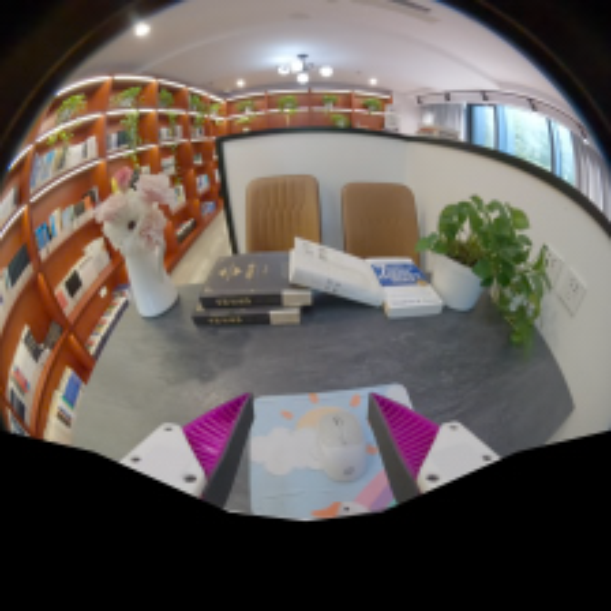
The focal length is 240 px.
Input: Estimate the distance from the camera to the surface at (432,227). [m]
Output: 1.082 metres
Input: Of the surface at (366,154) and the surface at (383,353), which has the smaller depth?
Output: The surface at (383,353)
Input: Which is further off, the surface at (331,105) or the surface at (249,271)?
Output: The surface at (331,105)
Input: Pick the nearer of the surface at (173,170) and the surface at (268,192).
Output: The surface at (268,192)
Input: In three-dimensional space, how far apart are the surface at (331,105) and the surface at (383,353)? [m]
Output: 4.699 metres
